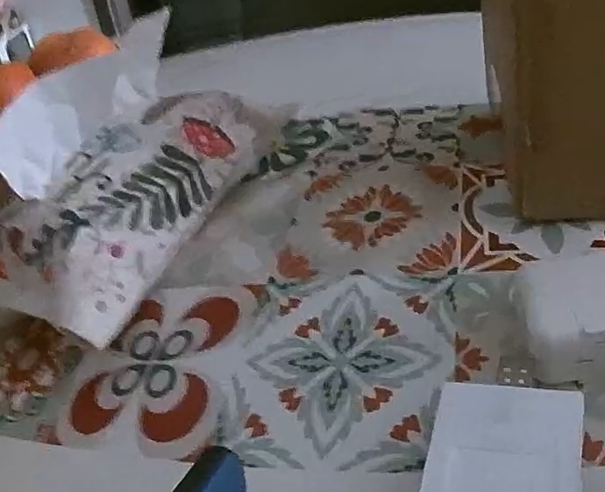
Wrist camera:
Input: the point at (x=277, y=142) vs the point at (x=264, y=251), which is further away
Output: the point at (x=277, y=142)
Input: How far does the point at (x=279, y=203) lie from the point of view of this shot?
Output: 325mm
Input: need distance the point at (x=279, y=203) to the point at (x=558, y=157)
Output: 165mm
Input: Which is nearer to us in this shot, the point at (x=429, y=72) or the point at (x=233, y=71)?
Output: the point at (x=429, y=72)
